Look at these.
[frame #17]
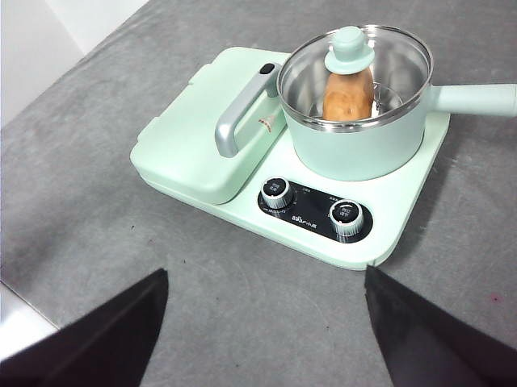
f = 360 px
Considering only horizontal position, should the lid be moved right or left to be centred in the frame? Right
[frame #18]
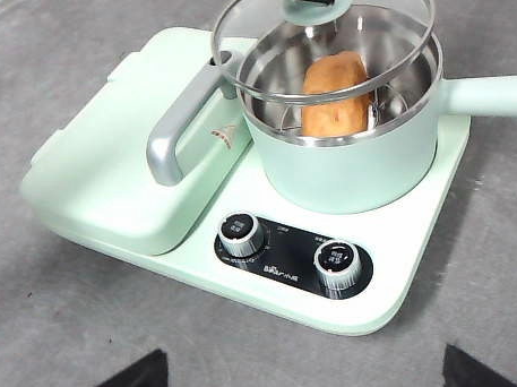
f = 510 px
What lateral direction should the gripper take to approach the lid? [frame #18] Right
